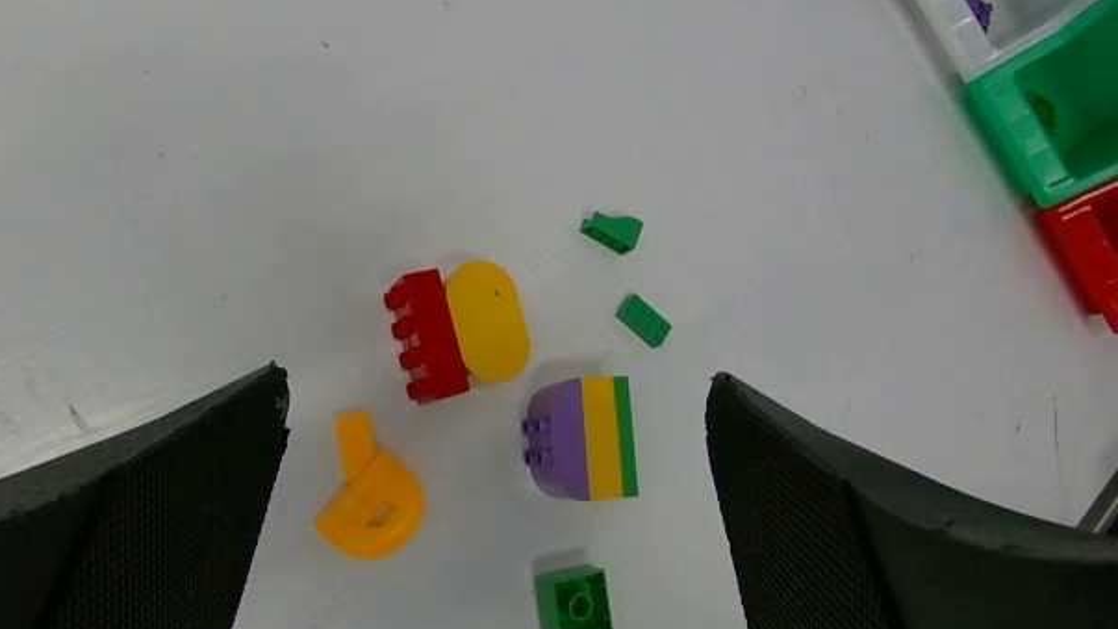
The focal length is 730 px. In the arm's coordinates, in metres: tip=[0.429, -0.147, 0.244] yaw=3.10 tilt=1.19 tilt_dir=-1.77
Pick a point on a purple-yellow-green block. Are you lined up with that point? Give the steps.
Purple-yellow-green block: at (584, 438)
Where the gripper would land if it went straight down: (338, 451)
Error right in the image: about 0.122 m
Error up in the image: about 0.010 m
Image right, in the arm's axes = (cos(yaw), sin(yaw)) = (cos(3.10), sin(3.10)) = (-0.999, 0.042)
Image up, in the arm's axes = (-sin(yaw), cos(yaw)) = (-0.042, -0.999)
Move = error right * image right + error up * image up = 0.122 * (-0.999, 0.042) + 0.010 * (-0.042, -0.999) = (-0.122, -0.005) m
Target = tip + move = (0.429, -0.147) + (-0.122, -0.005) = (0.307, -0.152) m
Length of the move = sqrt((-0.122)^2 + (-0.005)^2) = 0.122 m
Lined up (within 0.02 m)? 0.122 >= 0.02, so no
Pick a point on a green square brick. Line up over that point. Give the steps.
Green square brick: at (573, 605)
Where the gripper would land if it went straight down: (338, 451)
Error right in the image: about 0.125 m
Error up in the image: about -0.074 m
Image right, in the arm's axes = (cos(yaw), sin(yaw)) = (cos(3.10), sin(3.10)) = (-0.999, 0.042)
Image up, in the arm's axes = (-sin(yaw), cos(yaw)) = (-0.042, -0.999)
Move = error right * image right + error up * image up = 0.125 * (-0.999, 0.042) + (-0.074) * (-0.042, -0.999) = (-0.122, 0.079) m
Target = tip + move = (0.429, -0.147) + (-0.122, 0.079) = (0.307, -0.068) m
Length of the move = sqrt((-0.122)^2 + 0.079^2) = 0.145 m
Lined up before the move (within 0.02 m)? 0.145 >= 0.02, so no
